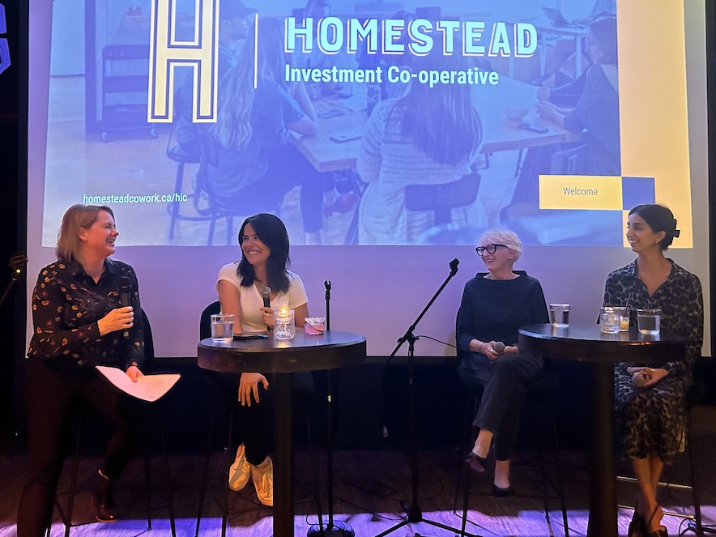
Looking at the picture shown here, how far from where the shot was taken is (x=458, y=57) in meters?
3.42

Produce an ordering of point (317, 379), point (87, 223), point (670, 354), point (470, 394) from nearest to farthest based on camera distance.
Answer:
point (670, 354)
point (87, 223)
point (470, 394)
point (317, 379)

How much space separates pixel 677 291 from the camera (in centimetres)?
270

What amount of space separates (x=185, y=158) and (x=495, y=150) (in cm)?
185

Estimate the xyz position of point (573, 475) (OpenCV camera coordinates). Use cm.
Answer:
(124, 119, 327)

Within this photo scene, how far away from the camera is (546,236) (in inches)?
135

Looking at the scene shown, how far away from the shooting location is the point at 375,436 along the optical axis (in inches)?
144

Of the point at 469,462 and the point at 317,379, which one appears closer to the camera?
the point at 469,462

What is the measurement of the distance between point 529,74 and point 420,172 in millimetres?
908

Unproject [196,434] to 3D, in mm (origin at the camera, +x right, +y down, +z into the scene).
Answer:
(-1046, 1075, 3580)

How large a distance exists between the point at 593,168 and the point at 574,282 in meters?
0.69

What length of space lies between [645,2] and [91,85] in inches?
134

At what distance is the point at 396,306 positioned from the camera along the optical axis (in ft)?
11.1

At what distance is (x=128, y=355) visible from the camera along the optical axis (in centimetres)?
240

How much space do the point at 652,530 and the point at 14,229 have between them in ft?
18.2

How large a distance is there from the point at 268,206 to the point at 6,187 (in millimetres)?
3428

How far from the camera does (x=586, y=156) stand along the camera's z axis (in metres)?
3.44

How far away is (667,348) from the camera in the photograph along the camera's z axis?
6.21ft

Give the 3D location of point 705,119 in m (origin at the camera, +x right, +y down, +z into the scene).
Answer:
(2.10, -0.90, 3.49)

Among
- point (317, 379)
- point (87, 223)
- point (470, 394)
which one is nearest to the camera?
point (87, 223)

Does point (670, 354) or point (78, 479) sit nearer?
point (670, 354)

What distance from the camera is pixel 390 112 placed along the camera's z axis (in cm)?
338
